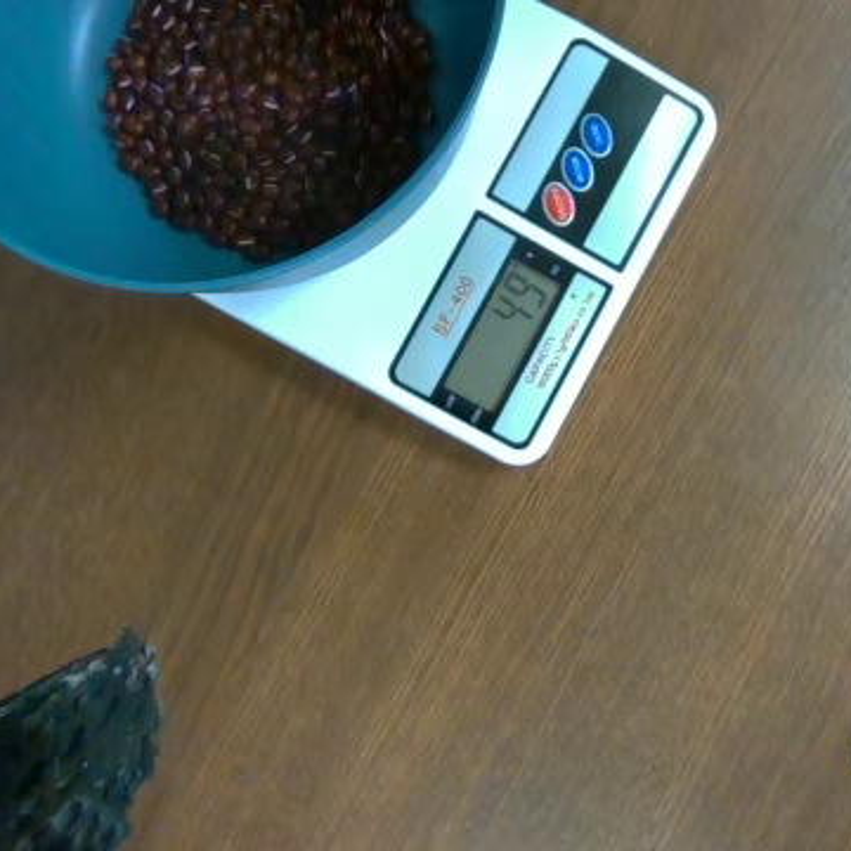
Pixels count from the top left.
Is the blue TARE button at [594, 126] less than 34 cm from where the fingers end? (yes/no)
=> yes
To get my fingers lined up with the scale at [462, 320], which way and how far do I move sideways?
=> left by 2.2 cm
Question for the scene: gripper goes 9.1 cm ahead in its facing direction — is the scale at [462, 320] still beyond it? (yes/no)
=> yes
